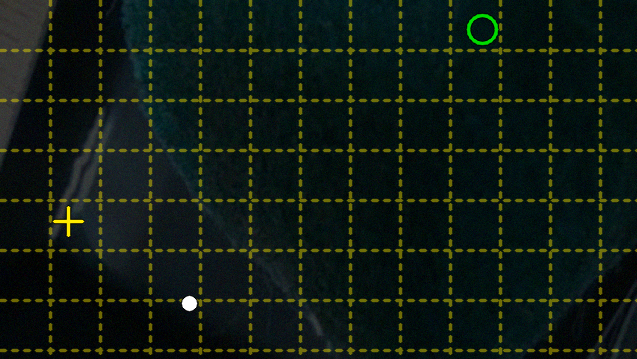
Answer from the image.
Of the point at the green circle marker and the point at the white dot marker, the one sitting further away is the point at the white dot marker.
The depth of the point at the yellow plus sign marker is 27.4 cm.
